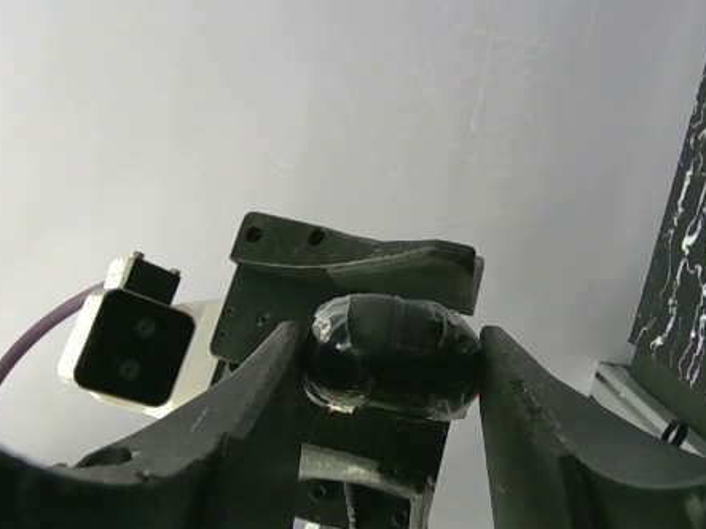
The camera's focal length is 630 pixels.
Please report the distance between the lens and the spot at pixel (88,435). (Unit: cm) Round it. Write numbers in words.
Seventy-five centimetres
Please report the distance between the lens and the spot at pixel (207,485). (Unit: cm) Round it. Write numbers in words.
Seven centimetres
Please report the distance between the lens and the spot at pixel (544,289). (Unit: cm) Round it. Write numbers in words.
Seventy centimetres
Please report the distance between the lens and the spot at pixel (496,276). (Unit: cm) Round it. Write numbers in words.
Sixty-nine centimetres
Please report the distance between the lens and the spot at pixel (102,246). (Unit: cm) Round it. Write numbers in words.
Seventy centimetres
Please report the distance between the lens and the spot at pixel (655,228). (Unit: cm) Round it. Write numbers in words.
Sixty-five centimetres
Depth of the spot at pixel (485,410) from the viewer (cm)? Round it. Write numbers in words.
Fourteen centimetres
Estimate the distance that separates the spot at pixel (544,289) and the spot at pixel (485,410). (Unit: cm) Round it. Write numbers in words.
Fifty-nine centimetres
